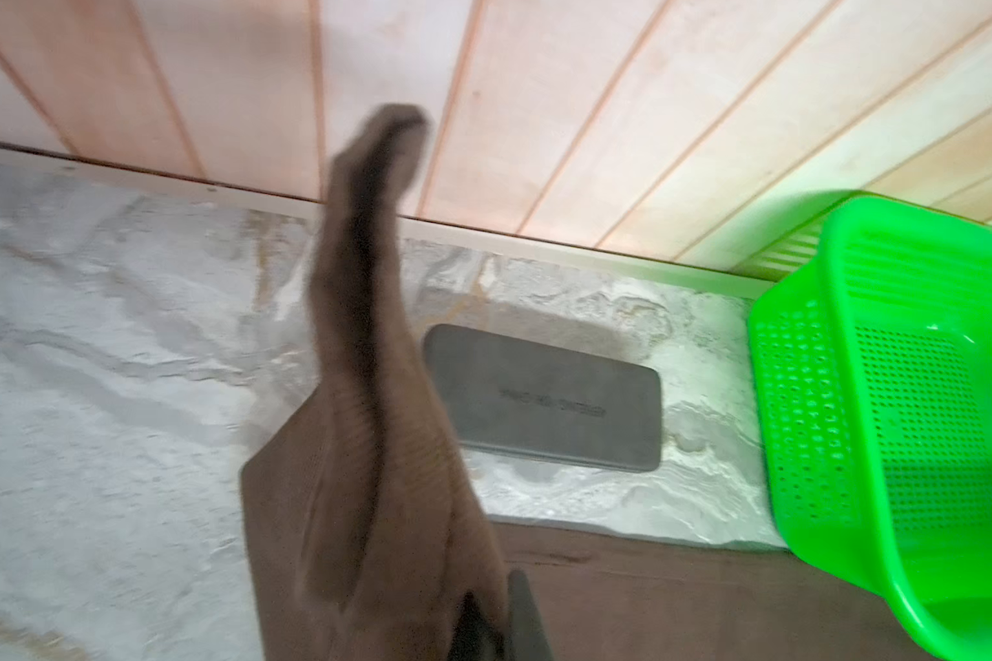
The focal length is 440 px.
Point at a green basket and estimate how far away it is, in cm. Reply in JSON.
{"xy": [941, 341], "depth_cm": 43.5}
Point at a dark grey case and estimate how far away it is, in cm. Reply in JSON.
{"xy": [536, 400], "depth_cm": 25.6}
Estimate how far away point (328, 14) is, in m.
0.183
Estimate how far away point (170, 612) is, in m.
0.208
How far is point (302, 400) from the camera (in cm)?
24.6
